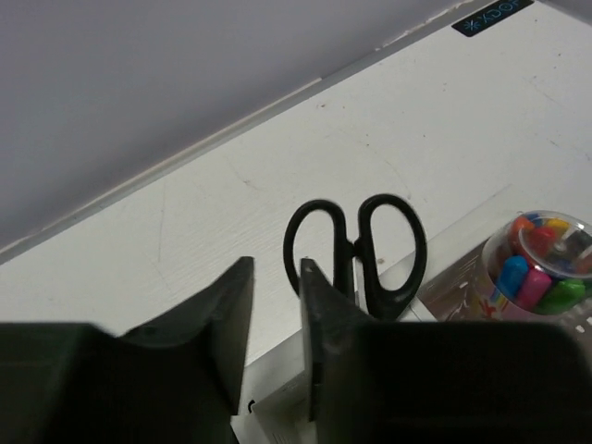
depth to the white box located at 277,402 = 17.1 cm
depth to the spot at pixel 209,402 = 7.7 cm
depth to the spot at pixel 222,343 = 9.0 cm
depth to the spot at pixel 75,219 = 40.8 cm
